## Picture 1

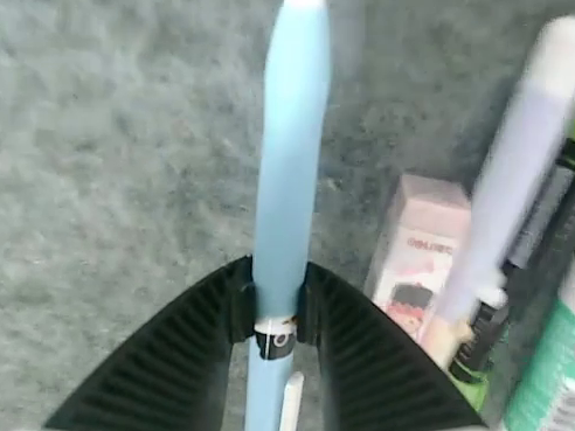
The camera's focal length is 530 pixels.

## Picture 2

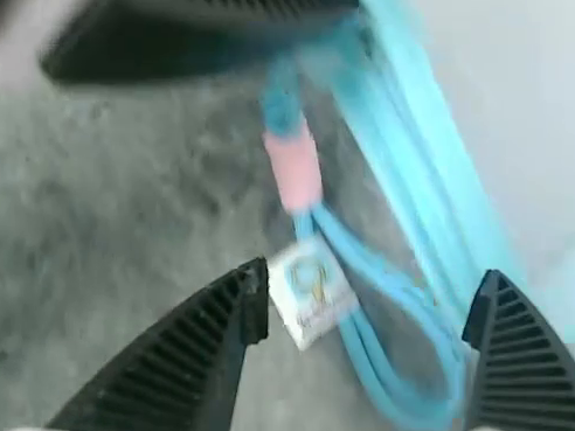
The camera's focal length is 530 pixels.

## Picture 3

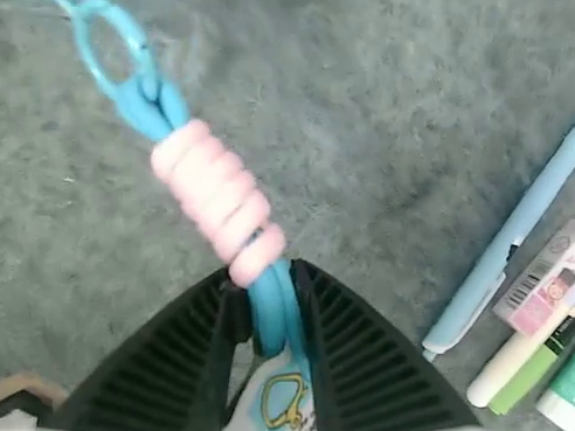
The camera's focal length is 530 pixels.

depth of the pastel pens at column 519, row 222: 23.7 centimeters
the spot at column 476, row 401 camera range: 25.7 centimeters
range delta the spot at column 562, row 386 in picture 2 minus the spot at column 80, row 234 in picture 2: -10.0 centimeters
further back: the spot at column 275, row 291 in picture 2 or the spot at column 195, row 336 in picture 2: the spot at column 275, row 291 in picture 2
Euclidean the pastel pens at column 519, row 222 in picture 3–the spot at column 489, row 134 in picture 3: 4.2 centimeters
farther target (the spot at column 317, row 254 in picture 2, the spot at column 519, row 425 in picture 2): the spot at column 317, row 254 in picture 2
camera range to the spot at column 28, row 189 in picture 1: 14.7 centimeters
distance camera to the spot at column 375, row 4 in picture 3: 21.8 centimeters
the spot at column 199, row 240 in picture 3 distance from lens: 22.5 centimeters
